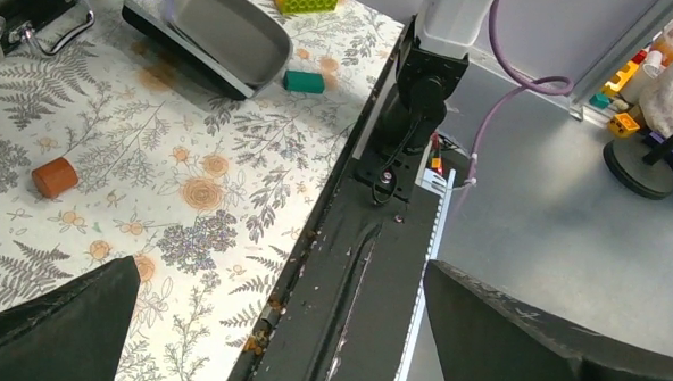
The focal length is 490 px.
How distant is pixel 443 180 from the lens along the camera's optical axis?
625mm

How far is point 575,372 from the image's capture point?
0.075 m

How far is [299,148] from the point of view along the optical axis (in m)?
0.576

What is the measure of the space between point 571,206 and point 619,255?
0.082m

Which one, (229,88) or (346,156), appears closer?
(229,88)

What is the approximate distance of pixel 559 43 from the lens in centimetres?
81.7

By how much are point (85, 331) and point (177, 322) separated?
318 millimetres

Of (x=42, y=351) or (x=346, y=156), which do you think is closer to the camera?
(x=42, y=351)

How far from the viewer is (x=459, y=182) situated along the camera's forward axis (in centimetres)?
63.5

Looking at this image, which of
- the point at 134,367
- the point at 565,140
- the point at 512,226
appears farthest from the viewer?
the point at 565,140

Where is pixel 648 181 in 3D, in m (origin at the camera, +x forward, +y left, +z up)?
(0.750, -0.447, 0.012)

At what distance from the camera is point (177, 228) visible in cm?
45.7

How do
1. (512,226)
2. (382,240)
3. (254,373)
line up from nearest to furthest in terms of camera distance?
(254,373), (382,240), (512,226)

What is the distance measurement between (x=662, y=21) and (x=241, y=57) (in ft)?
1.924

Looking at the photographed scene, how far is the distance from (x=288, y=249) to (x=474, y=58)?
20.29 inches

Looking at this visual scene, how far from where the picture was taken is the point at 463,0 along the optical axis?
0.469m

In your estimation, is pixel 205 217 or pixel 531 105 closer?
pixel 205 217

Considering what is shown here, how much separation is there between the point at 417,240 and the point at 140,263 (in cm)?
29.3

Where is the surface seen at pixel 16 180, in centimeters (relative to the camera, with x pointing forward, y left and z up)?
(42.5, 29.8, 1.0)

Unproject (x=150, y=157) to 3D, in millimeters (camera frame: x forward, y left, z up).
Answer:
(494, 194, 34)

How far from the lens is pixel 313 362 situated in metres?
0.423

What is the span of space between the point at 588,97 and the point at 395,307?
565mm

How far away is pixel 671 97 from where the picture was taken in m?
0.805
